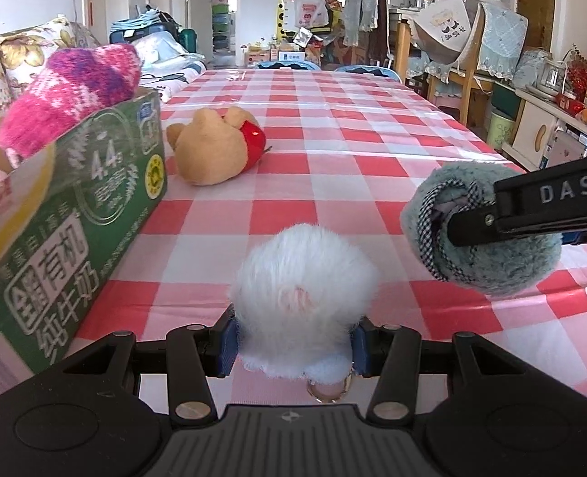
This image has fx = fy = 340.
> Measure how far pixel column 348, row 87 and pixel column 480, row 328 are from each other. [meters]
Close to 0.598 m.
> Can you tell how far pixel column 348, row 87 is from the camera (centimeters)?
Approximately 63.9 cm.
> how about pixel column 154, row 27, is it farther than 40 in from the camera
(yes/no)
Yes
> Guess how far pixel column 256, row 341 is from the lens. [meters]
0.118 m.
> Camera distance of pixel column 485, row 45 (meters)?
I'd say 1.356 m.
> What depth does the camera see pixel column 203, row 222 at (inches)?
It's about 9.0 in away.
